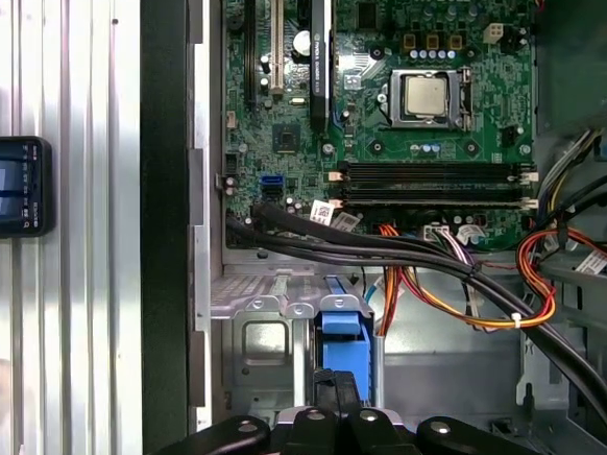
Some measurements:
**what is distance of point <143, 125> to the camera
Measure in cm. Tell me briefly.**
Point <143, 125> sits 16.6 centimetres from the camera.

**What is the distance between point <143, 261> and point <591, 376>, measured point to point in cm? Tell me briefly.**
A straight line from point <143, 261> to point <591, 376> would be 24.0 centimetres long.

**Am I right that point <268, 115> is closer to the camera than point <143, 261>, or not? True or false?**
False.

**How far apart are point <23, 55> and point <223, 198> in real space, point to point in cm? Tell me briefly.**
A string stretched from point <23, 55> to point <223, 198> would measure 20.6 centimetres.

